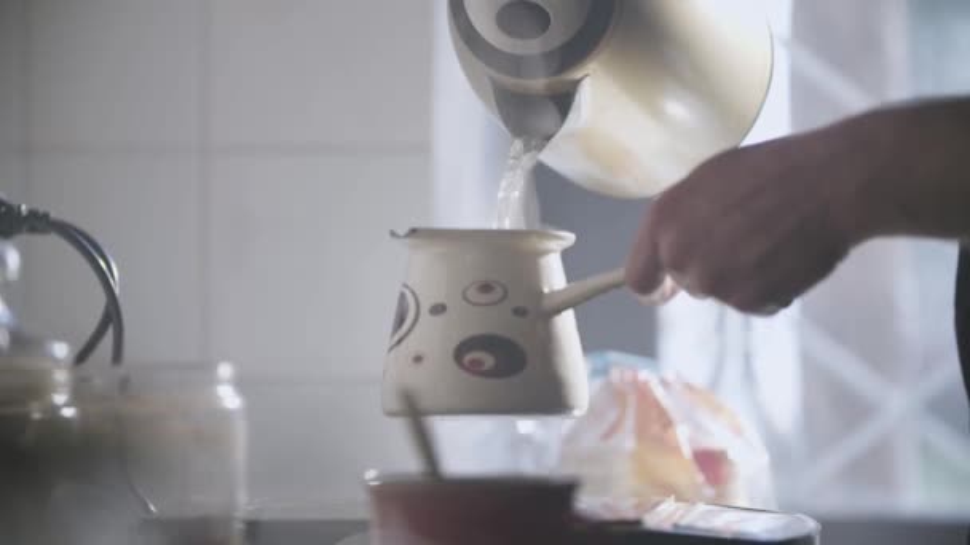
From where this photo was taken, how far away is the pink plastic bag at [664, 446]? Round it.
181 cm
